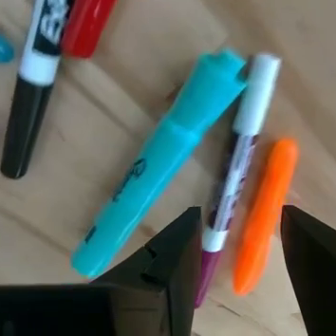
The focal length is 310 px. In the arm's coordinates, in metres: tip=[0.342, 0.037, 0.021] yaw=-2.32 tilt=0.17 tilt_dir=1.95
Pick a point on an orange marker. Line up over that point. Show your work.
Orange marker: pixel (266, 213)
Spot straight below the gripper: (244, 179)
Gap right in the image ≈ 0.011 m
Gap up in the image ≈ -0.017 m
Image right, in the arm's axes = (cos(yaw), sin(yaw)) = (cos(-2.32), sin(-2.32)) = (-0.681, -0.732)
Image up, in the arm's axes = (-sin(yaw), cos(yaw)) = (0.732, -0.681)
Move = gap right × image right + gap up × image up = 0.011 × (-0.681, -0.732) + (-0.017) × (0.732, -0.681) = (-0.020, 0.004) m
New position = tip + move = (0.342, 0.037) + (-0.020, 0.004) = (0.322, 0.041) m
Distance to move = √((-0.020)² + 0.004²) = 0.02040 m
Lined up already (within 0.02 m)? 0.02040 ≥ 0.02, so no
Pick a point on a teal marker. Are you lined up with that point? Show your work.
Teal marker: pixel (157, 170)
Spot straight below the gripper: (244, 179)
Gap right in the image ≈ -0.034 m
Gap up in the image ≈ 0.009 m
Image right, in the arm's axes = (cos(yaw), sin(yaw)) = (cos(-2.32), sin(-2.32)) = (-0.681, -0.732)
Image up, in the arm's axes = (-sin(yaw), cos(yaw)) = (0.732, -0.681)
Move = gap right × image right + gap up × image up = -0.034 × (-0.681, -0.732) + 0.009 × (0.732, -0.681) = (0.030, 0.019) m
New position = tip + move = (0.342, 0.037) + (0.030, 0.019) = (0.372, 0.056) m
Distance to move = √(0.030² + 0.019²) = 0.036 m
Lined up (within 0.02 m)? 0.036 ≥ 0.02, so no
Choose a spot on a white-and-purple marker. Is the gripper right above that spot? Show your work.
White-and-purple marker: pixel (233, 170)
Spot straight below the gripper: (244, 179)
Gap right in the image ≈ -0.005 m
Gap up in the image ≈ 0.005 m
Image right, in the arm's axes = (cos(yaw), sin(yaw)) = (cos(-2.32), sin(-2.32)) = (-0.681, -0.732)
Image up, in the arm's axes = (-sin(yaw), cos(yaw)) = (0.732, -0.681)
Move = gap right × image right + gap up × image up = -0.005 × (-0.681, -0.732) + 0.005 × (0.732, -0.681) = (0.007, 0.000) m
New position = tip + move = (0.342, 0.037) + (0.007, 0.000) = (0.349, 0.037) m
Distance to move = √(0.007² + 0.000²) = 0.007 m
Lined up (within 0.02 m)? 0.007 < 0.02, so yes
